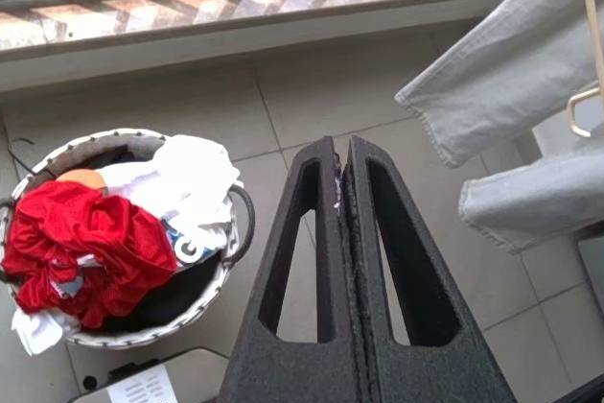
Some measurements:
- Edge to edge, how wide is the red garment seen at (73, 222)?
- 25.0 centimeters.
